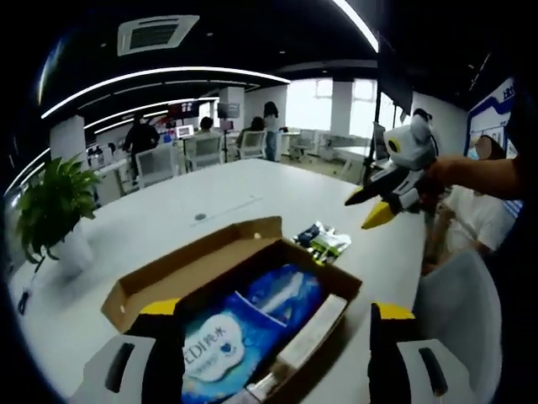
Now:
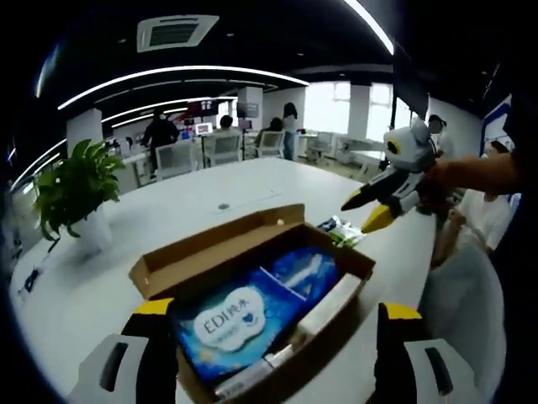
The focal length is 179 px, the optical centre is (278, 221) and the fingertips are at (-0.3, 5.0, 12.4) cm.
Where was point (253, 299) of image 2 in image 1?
[229, 327]
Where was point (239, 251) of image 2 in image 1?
[215, 275]
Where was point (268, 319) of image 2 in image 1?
[247, 348]
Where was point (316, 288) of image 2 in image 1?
[297, 311]
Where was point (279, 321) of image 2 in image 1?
[258, 350]
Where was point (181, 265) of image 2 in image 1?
[159, 287]
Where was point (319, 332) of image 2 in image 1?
[299, 364]
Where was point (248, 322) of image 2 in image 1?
[226, 352]
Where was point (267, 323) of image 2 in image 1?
[247, 352]
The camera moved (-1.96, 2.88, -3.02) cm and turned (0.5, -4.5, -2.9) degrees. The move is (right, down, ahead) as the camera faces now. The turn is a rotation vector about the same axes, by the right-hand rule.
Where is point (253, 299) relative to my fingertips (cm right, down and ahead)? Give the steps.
Match in image 1: (229, 327)
Lens distortion: too large to triangulate
Estimated depth ≈ 23.3 cm
Right of the camera ≈ -3.5 cm
Down from the camera ≈ 11.0 cm
From the fingertips = (right, down, depth) - fingertips = (-3.5, 11.0, 23.3) - (-0.3, 5.0, 12.4) = (-3.2, 6.0, 10.9) cm
Between the fingers? no
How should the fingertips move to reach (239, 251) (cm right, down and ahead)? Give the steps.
Match in image 1: (215, 275)
Lens distortion: too large to triangulate
Estimated depth ≈ 26.4 cm
Right of the camera = (x - centre x) · depth / focal length = (239 - 278) · 26.4 / 179 = -5.8 cm
Down from the camera = (y - centre y) · depth / focal length = (251 - 221) · 26.4 / 179 = 4.4 cm
From the fingertips = (right, down, depth) - fingertips = (-5.8, 4.4, 26.4) - (-0.3, 5.0, 12.4) = (-5.5, -0.6, 14.0) cm
Between the fingers? no
